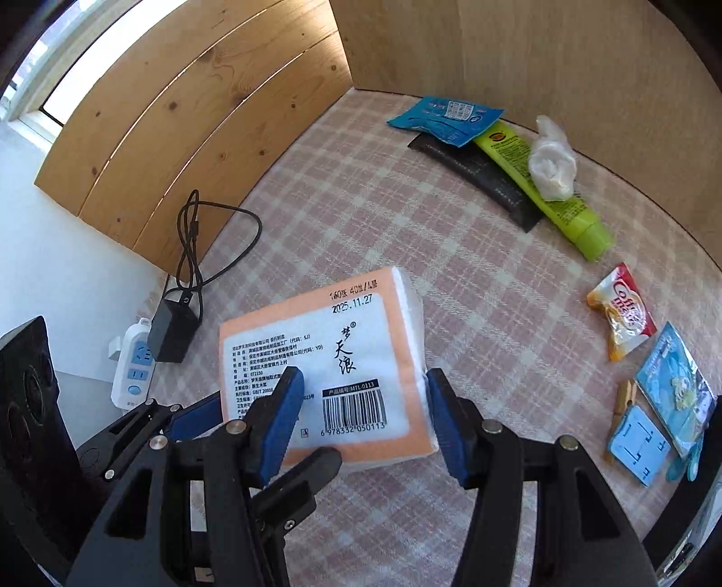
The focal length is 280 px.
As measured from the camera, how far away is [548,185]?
148 mm

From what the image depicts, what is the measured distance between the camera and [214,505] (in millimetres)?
43

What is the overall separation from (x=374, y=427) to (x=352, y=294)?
59 millimetres

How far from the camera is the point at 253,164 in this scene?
288 mm

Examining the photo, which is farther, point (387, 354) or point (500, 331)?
point (500, 331)

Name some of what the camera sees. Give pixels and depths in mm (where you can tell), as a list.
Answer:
- green tube (556, 209): 157 mm
- power strip (133, 366): 256 mm
- checked tabletop (451, 253): 192 mm
- blue sachet (447, 120): 213 mm
- coffee sachet (623, 312)
- charger (174, 332): 247 mm

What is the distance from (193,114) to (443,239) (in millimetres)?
291

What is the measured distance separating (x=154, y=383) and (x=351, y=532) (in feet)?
0.990

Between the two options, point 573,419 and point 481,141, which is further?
point 481,141

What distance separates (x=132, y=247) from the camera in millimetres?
226

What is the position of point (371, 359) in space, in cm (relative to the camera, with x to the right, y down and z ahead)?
(0.5, 2.4, 11.3)

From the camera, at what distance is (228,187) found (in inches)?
11.01

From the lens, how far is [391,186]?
0.231 metres

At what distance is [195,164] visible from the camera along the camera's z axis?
0.239 meters

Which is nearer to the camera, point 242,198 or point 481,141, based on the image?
point 481,141

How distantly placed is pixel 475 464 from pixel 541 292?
0.460ft

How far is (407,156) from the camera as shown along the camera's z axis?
0.774ft

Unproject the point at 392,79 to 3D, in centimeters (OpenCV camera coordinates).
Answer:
(4.1, -27.3, 26.1)
